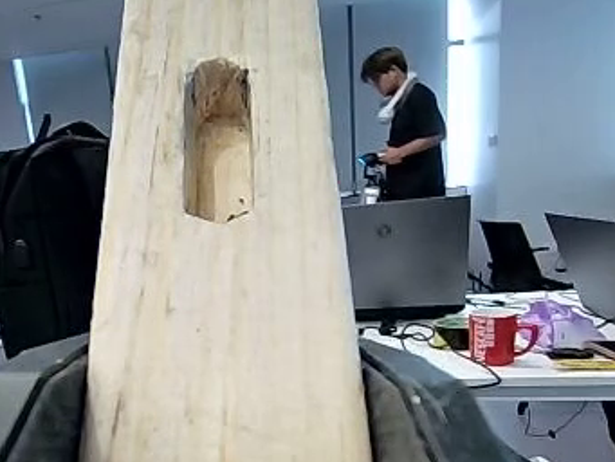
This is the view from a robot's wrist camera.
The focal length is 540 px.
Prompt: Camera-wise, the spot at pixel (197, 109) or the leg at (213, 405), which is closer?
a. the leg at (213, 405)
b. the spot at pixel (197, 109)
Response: a. the leg at (213, 405)

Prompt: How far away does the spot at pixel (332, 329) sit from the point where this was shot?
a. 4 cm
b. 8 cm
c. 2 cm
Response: b. 8 cm

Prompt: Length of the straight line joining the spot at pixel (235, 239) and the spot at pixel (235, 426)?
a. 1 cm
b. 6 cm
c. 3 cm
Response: c. 3 cm

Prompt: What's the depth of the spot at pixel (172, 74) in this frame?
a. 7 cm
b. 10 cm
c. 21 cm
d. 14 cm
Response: b. 10 cm

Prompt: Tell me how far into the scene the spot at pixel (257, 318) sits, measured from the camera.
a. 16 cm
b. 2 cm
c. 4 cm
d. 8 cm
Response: d. 8 cm

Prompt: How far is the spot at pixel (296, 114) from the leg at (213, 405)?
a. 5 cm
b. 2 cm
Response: a. 5 cm

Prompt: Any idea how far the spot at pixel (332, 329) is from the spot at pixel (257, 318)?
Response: 1 cm

